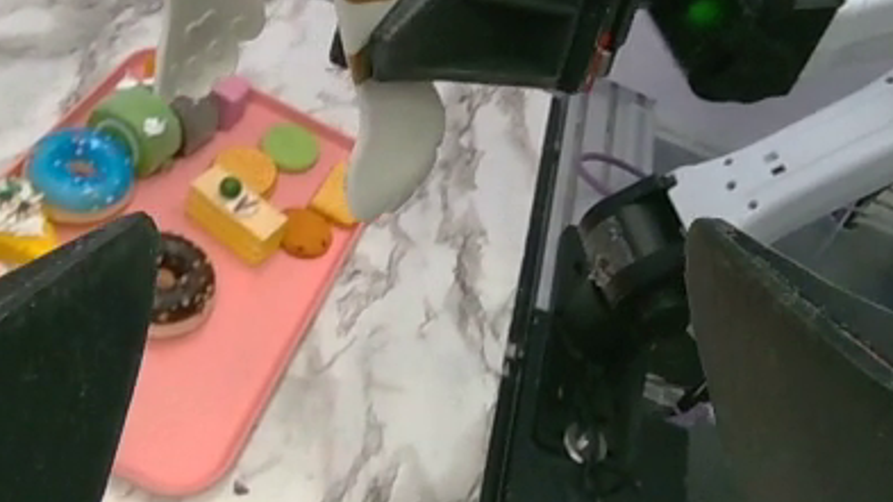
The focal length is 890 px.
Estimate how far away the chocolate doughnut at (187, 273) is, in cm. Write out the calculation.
Real size ≈ 5.9 cm
Edges: (178, 335), (190, 241)
Size in the image = √((190 − 178)² + (335 − 241)²) = 95 px
Distance = focal length × real size ÷ size in the image = 890 × 5.9 ÷ 95 = 55.3 cm
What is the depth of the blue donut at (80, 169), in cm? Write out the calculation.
Real size ≈ 6.1 cm
Edges: (43, 195), (126, 147)
Size in the image = √((126 − 43)² + (195 − 147)²) = 96 px
Distance = focal length × real size ÷ size in the image = 890 × 6.1 ÷ 96 = 56.6 cm
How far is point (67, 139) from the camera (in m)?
0.581
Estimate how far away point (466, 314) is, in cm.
64.3
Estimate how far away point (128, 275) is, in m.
0.135
